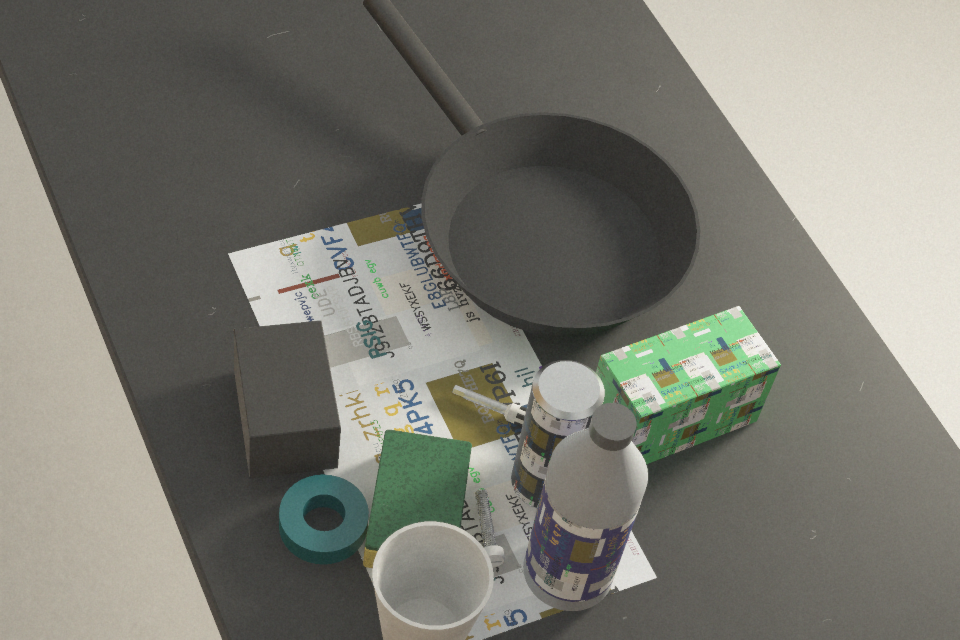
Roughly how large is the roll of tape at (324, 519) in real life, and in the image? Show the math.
Physical size ≈ 7.0 cm
Endpoints: (324, 475), (324, 564)
Size in pixels = 564 − 475 = 89 px
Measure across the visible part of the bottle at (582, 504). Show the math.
Physical size ≈ 6.7 cm
Endpoints: (542, 491), (633, 521)
Size in pixels = √((633 − 542)² + (521 − 491)²) = 96 px
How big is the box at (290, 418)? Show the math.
Physical size ≈ 11.5 cm
Endpoints: (277, 325), (298, 472)
Size in pixels = √((298 − 277)² + (472 − 325)²) = 148 px
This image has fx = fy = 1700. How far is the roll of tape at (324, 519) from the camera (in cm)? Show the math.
Distance from the camera = focal length × physical size ÷ size in pixels = 1700 × 7.0 ÷ 89 = 133.7 cm
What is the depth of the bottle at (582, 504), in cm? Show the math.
Distance from the camera = focal length × physical size ÷ size in pixels = 1700 × 6.7 ÷ 96 = 118.6 cm
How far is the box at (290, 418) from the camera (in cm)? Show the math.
Distance from the camera = focal length × physical size ÷ size in pixels = 1700 × 11.5 ÷ 148 = 132.1 cm
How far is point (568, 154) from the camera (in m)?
1.53
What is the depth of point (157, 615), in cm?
192.9
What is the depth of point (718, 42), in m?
2.60
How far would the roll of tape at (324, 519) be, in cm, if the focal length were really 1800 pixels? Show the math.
Distance from the camera = focal length × physical size ÷ size in pixels = 1800 × 7.0 ÷ 89 = 141.6 cm
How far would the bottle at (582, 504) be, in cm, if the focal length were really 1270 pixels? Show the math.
Distance from the camera = focal length × physical size ÷ size in pixels = 1270 × 6.7 ÷ 96 = 88.6 cm
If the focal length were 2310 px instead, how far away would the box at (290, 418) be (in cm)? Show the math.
Distance from the camera = focal length × physical size ÷ size in pixels = 2310 × 11.5 ÷ 148 = 179.5 cm
